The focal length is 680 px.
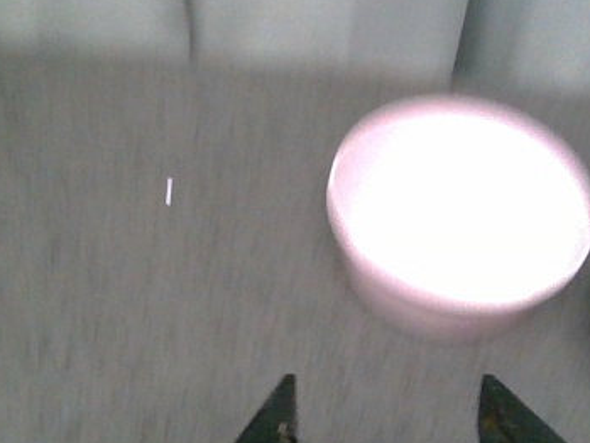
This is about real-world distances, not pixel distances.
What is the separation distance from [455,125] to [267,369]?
0.522 feet

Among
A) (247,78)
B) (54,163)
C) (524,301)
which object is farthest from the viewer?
(247,78)

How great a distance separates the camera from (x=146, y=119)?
1.411ft

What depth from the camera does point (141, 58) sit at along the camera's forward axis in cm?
44.1

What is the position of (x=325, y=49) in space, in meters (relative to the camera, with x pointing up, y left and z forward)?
(0.106, -0.019, 0.421)

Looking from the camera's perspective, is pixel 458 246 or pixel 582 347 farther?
pixel 458 246

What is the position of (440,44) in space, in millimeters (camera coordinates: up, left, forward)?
(109, -90, 415)

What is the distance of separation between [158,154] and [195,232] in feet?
0.224

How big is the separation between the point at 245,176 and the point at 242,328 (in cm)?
10.6

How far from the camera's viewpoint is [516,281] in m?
0.330

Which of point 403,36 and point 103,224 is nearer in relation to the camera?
point 103,224

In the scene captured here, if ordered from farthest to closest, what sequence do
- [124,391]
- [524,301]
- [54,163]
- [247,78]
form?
[247,78] > [54,163] > [124,391] > [524,301]

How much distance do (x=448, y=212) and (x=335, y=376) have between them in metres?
0.115

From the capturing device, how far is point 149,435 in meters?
0.287

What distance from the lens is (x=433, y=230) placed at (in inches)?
14.24

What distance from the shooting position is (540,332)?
321mm

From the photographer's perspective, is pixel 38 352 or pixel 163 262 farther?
pixel 163 262

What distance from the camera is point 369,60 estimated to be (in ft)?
1.378

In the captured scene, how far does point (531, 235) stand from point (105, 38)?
0.283 metres

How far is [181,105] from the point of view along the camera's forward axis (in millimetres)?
440

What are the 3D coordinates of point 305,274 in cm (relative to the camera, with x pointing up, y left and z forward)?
(-2.8, -0.5, 34.6)

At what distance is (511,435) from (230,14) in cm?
37.8

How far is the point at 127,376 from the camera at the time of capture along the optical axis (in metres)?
0.307
